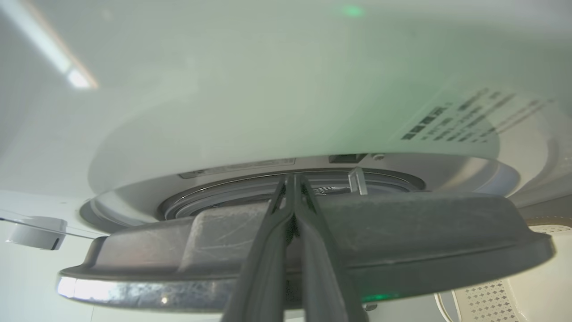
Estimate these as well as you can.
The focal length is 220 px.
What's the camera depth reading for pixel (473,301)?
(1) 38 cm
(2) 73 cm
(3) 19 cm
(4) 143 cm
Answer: 1
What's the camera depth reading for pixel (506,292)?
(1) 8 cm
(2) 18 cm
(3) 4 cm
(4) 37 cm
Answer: 4
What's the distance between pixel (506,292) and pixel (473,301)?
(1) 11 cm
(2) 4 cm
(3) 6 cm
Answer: 3
